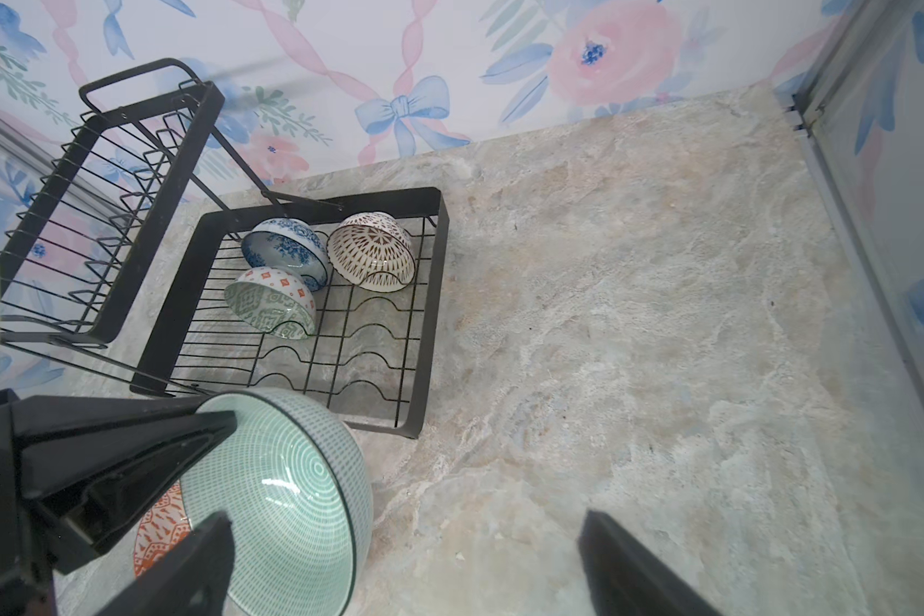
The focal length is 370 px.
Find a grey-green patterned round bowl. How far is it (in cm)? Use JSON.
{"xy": [284, 475], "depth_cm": 21.9}
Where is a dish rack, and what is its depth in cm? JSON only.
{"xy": [375, 391], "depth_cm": 45.7}
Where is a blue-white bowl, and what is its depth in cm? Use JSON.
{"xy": [287, 235], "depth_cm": 44.7}
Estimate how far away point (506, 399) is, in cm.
40.5
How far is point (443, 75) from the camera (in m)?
0.493
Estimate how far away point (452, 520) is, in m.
0.376
